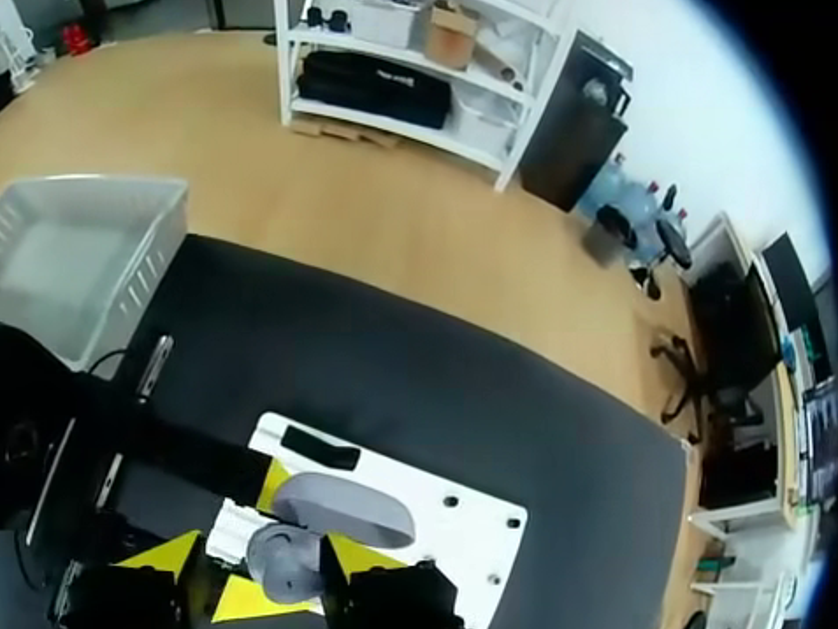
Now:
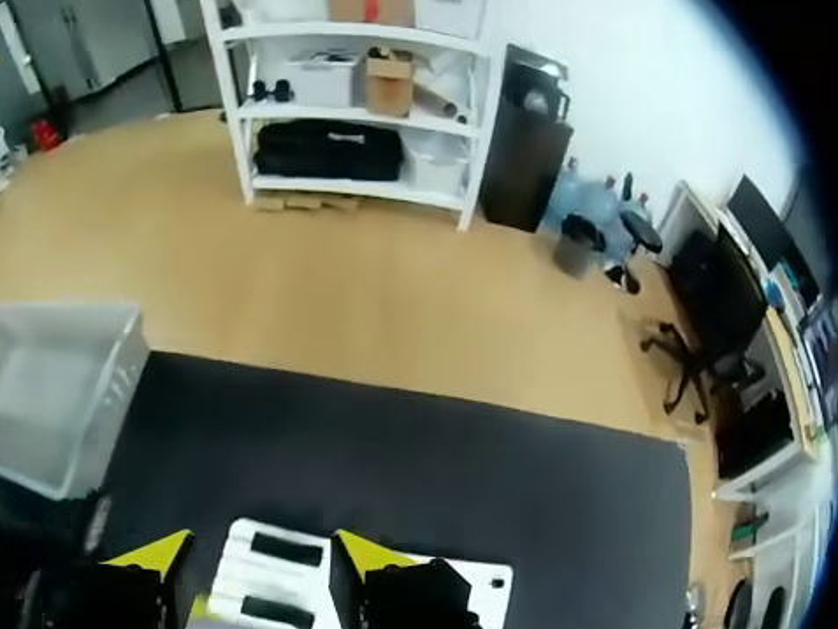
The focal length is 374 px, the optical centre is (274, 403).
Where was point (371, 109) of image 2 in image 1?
[428, 56]
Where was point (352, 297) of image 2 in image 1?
[378, 231]
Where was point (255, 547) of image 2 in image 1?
[285, 443]
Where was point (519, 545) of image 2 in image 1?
[534, 493]
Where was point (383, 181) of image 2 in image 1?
[426, 127]
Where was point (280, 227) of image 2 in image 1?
[314, 151]
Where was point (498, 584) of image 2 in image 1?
[513, 524]
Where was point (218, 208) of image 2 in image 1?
[253, 124]
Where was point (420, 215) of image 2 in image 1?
[458, 166]
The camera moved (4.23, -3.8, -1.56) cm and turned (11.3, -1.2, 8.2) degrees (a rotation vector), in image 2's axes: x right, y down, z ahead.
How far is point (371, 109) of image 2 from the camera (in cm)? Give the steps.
In image 1: (428, 56)
Lens distortion: too large to triangulate
Depth ~ 115.6 cm
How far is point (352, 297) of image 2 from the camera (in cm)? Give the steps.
In image 1: (378, 231)
Lens distortion: too large to triangulate
Depth ~ 144.0 cm
